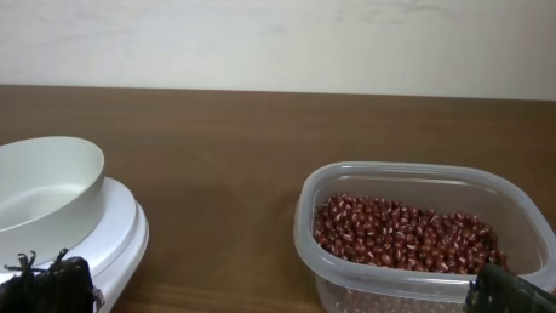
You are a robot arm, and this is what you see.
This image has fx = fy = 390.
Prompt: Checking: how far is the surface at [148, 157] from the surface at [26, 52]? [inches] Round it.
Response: 15 in

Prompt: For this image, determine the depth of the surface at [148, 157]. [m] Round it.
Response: It's roughly 0.47 m from the lens.

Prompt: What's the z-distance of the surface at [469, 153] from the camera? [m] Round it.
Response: About 0.46 m from the camera.

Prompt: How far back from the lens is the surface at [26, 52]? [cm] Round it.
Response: I'd say 66 cm.

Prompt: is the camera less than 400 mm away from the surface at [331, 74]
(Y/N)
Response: N

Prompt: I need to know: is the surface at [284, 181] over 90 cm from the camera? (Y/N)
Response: N

